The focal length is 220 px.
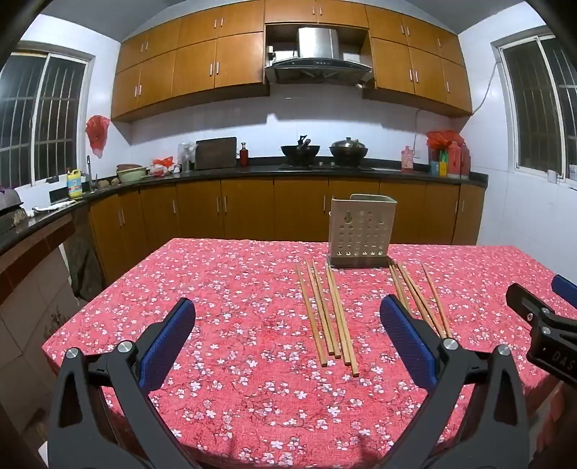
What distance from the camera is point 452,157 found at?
1569 millimetres

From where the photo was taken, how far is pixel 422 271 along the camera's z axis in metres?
0.42

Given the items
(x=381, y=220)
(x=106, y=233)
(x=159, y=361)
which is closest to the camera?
(x=159, y=361)

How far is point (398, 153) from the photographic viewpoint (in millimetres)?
1927

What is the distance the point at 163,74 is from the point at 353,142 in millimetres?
1812

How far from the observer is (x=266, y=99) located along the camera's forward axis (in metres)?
1.83

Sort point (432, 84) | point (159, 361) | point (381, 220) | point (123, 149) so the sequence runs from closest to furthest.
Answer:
1. point (159, 361)
2. point (381, 220)
3. point (432, 84)
4. point (123, 149)

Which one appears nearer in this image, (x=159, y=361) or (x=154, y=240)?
(x=159, y=361)

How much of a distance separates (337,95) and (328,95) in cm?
8.4

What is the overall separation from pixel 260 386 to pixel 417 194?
5.671 ft

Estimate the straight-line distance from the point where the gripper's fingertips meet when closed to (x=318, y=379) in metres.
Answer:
0.15

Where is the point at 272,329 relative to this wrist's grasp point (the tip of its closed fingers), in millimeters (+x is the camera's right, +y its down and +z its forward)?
(-21, 96, 157)

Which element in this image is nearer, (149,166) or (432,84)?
(432,84)

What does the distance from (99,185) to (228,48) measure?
5.492ft

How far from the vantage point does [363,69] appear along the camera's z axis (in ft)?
4.36

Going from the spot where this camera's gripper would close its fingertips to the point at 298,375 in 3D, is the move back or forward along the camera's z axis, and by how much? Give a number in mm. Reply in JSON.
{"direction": "forward", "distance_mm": 81}

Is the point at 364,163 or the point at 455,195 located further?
the point at 364,163

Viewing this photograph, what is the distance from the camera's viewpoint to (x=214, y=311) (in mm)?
317

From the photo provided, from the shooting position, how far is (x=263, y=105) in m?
1.84

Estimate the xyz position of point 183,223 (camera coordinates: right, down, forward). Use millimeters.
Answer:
(-825, -82, 1624)

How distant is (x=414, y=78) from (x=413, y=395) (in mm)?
2180

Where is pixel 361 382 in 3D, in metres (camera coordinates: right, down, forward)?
(0.081, 0.163, 0.195)

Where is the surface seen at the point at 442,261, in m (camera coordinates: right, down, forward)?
(0.389, 0.069, 0.459)

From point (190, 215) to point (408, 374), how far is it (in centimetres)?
169.2

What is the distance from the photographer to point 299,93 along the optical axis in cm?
180.0

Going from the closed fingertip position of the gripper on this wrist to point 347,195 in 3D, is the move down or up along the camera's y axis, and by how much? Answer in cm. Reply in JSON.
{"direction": "up", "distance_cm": 31.1}

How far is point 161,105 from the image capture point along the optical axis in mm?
1610
